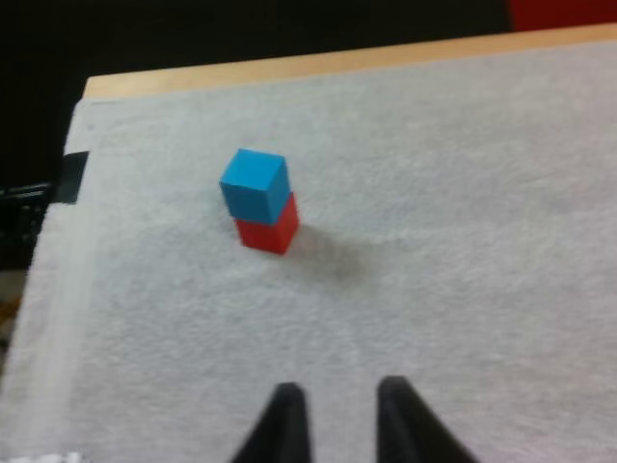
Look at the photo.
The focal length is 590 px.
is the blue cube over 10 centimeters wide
No

